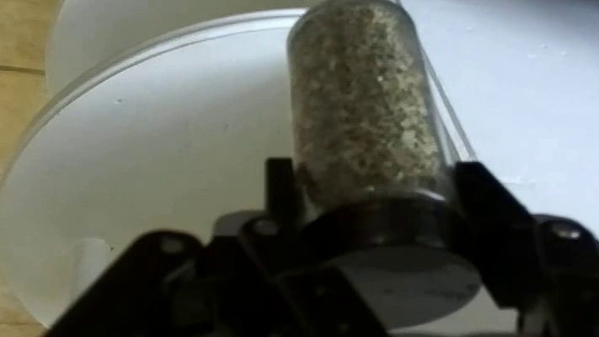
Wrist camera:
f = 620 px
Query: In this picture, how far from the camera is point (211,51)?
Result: around 0.439 m
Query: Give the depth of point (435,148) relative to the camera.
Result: around 0.160 m
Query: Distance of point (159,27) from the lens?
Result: around 0.726 m
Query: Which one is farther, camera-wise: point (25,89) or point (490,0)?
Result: point (25,89)
